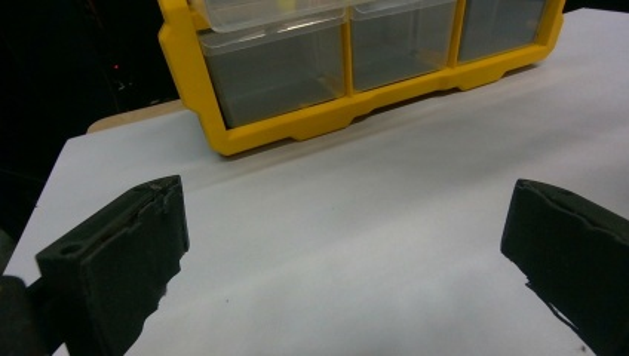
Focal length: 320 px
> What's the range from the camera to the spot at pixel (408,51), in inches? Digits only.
12.0
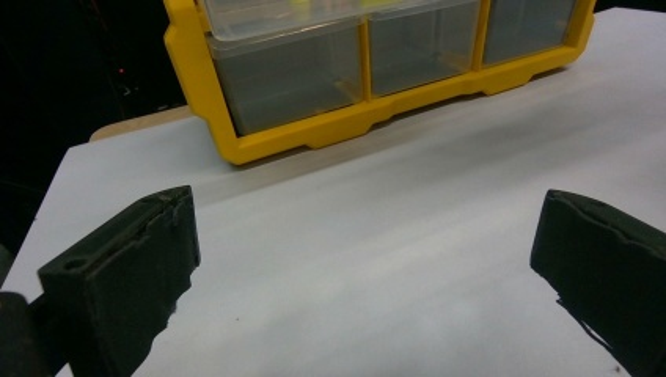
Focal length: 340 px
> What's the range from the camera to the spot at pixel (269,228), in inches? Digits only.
8.9
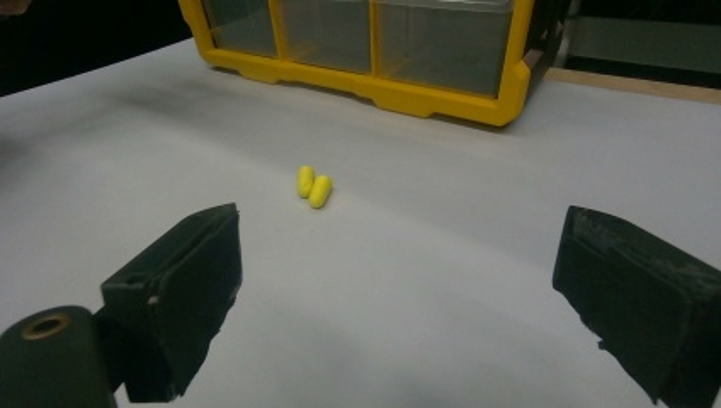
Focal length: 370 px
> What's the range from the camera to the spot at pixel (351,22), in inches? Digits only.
13.1
